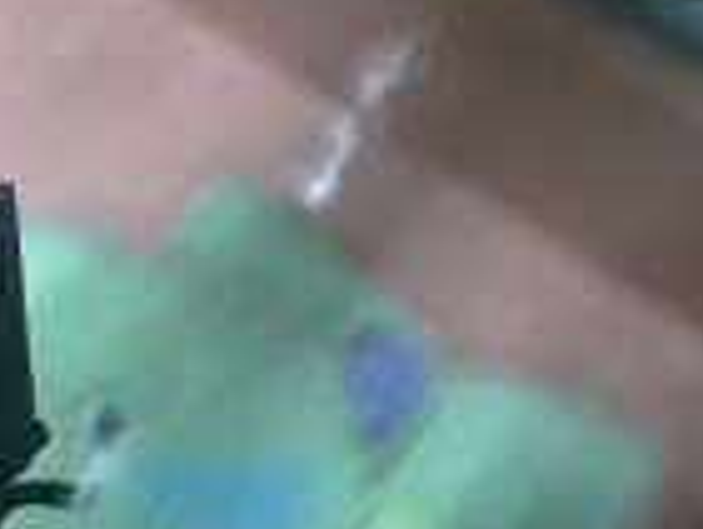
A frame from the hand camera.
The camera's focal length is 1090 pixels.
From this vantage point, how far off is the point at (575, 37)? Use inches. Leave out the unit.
5.8
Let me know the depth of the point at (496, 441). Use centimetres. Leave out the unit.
16.3
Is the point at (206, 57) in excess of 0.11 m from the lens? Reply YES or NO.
YES
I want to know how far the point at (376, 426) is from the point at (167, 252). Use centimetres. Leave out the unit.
4.7
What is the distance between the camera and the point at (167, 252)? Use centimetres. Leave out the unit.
18.2
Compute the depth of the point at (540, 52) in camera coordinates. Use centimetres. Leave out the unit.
15.8
